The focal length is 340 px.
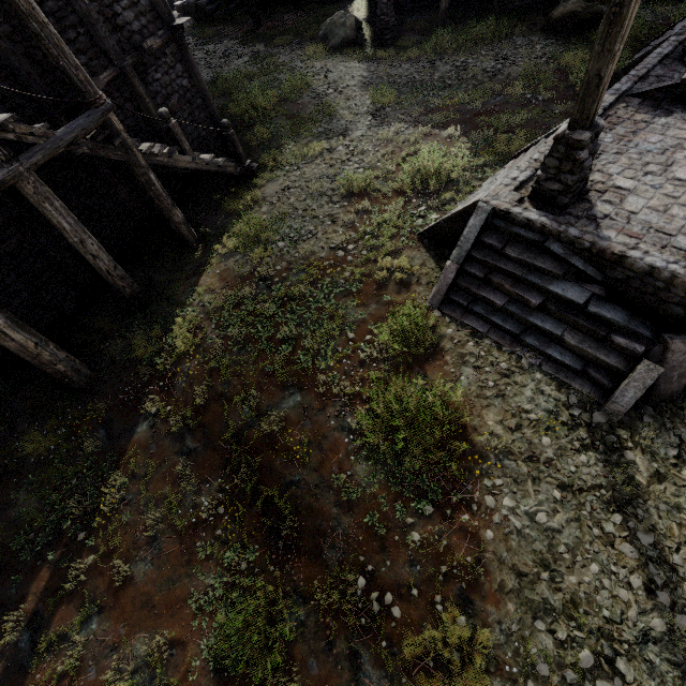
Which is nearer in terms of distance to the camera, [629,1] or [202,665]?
[629,1]

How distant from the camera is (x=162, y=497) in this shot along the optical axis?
673 cm

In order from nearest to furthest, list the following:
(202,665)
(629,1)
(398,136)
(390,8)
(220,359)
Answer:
(629,1) → (202,665) → (220,359) → (398,136) → (390,8)

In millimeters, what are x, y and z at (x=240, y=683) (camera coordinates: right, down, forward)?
(-1524, 5066, 5105)

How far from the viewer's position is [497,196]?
6.68m

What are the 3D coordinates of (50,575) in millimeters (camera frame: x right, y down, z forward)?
(-5239, 4162, 6152)

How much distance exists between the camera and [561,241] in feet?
19.7

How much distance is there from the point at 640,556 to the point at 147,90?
15.4 m

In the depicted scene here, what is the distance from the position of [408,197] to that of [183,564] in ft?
32.8

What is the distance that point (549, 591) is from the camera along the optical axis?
460cm

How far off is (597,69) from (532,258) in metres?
2.75

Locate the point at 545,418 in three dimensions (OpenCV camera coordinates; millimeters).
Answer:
(3424, 1281, 5812)

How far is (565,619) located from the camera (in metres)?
4.42

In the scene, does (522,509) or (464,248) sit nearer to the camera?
(522,509)

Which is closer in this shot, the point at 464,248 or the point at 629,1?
the point at 629,1

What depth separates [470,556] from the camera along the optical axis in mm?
4969

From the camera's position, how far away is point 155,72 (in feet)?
34.1

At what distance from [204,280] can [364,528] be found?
7.48 m

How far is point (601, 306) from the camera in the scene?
579 centimetres

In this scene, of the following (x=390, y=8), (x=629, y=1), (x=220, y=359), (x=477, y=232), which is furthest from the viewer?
(x=390, y=8)

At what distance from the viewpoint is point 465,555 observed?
498 cm

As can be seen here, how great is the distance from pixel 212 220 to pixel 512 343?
31.4ft

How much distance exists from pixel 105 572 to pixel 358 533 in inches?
182
